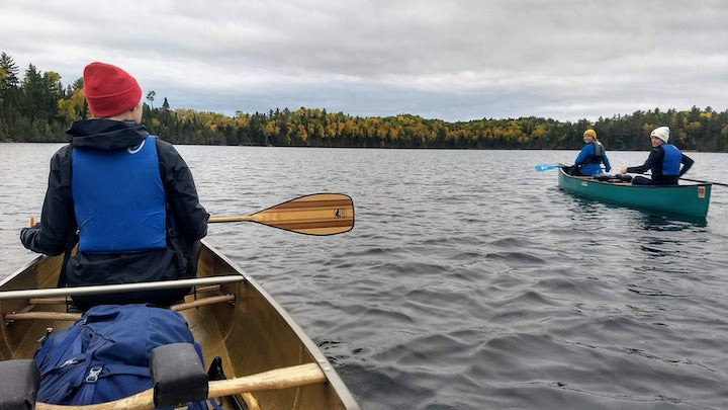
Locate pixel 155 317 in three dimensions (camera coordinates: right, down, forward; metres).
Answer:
(-0.97, 0.52, 2.38)

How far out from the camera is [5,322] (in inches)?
157

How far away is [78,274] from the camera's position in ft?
10.3

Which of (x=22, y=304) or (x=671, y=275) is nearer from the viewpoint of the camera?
(x=22, y=304)

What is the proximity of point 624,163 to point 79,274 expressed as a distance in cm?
6370

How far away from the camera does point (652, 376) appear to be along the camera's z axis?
4582 millimetres

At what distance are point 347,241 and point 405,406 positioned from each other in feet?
21.3

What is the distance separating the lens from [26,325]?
4.21m

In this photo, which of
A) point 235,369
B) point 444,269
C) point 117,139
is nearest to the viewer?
point 117,139

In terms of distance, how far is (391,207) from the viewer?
52.5 ft

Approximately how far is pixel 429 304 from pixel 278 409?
3687 mm

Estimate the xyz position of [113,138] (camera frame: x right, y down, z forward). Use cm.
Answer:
(-141, -38, 288)

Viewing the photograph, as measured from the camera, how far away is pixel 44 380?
2.11m

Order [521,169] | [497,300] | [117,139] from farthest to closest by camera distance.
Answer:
1. [521,169]
2. [497,300]
3. [117,139]

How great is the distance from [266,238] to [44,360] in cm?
877

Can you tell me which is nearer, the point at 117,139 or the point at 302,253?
the point at 117,139

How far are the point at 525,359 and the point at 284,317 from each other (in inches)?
105

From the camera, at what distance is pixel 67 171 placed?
2.93 metres

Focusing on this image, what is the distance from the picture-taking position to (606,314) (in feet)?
20.0

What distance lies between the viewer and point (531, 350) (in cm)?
510

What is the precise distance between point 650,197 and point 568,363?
35.1ft

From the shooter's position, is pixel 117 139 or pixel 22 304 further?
pixel 22 304

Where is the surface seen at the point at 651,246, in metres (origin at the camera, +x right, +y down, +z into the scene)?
(5.57, 0.80, 9.88)
